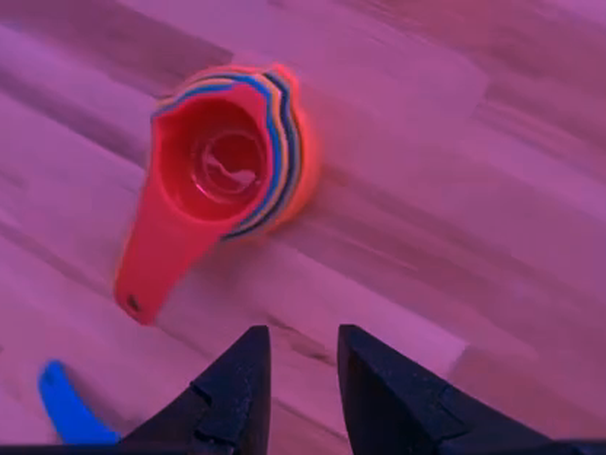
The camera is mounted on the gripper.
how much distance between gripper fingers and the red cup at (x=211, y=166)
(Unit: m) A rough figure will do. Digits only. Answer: 0.15
